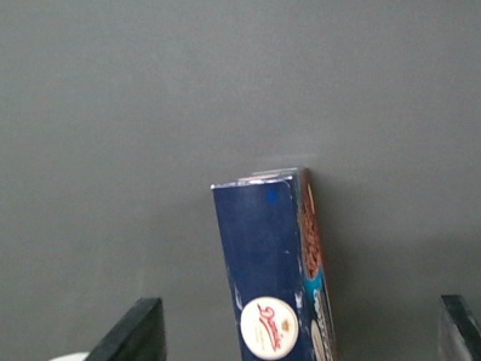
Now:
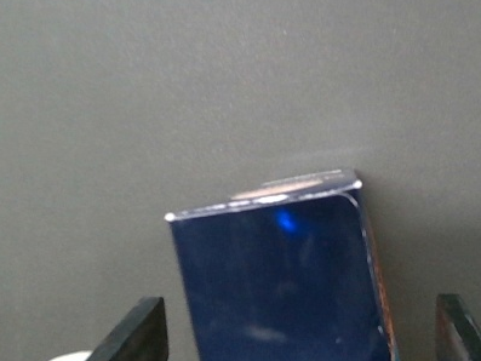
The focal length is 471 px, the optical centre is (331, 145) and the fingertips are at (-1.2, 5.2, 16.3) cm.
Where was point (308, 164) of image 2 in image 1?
[279, 162]
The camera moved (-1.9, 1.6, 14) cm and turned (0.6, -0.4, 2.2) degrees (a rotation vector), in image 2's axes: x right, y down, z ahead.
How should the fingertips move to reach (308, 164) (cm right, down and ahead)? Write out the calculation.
Same point in image 1: (279, 162)
Lens distortion: too large to triangulate
Depth by eye ≈ 21.9 cm
Right of the camera = (x − centre x) × depth / focal length = (308 − 331) × 21.9 / 471 = -1.1 cm
Down from the camera = (y − centre y) × depth / focal length = (164 − 145) × 21.9 / 471 = 0.9 cm
From the fingertips = (right, down, depth) − fingertips = (-1.1, 0.9, 21.9) − (-1.2, 5.2, 16.3) = (0.1, -4.3, 5.6) cm
Between the fingers? no
